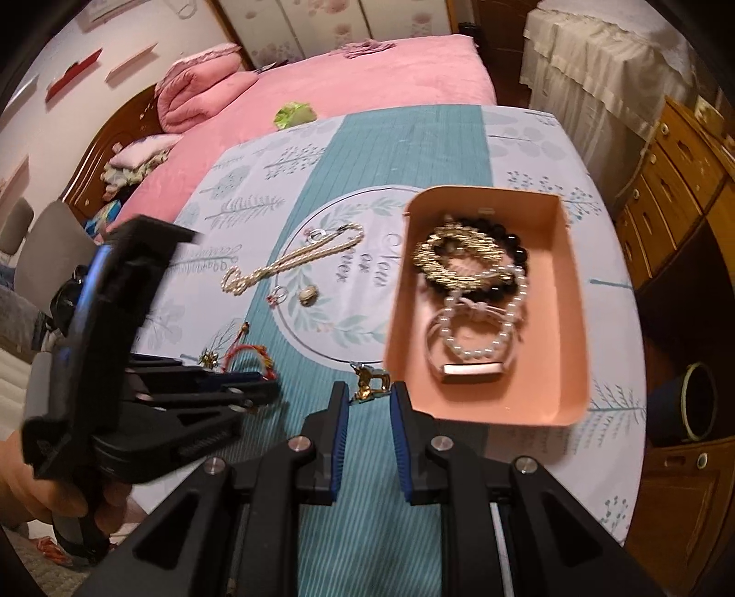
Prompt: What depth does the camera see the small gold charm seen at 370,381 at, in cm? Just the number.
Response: 13.8

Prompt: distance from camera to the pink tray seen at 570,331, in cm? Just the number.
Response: 16.1

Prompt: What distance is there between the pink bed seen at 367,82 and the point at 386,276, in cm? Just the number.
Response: 97.3

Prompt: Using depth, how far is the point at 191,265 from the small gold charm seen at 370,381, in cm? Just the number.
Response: 33.3

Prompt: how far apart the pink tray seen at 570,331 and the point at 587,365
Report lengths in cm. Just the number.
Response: 4.0

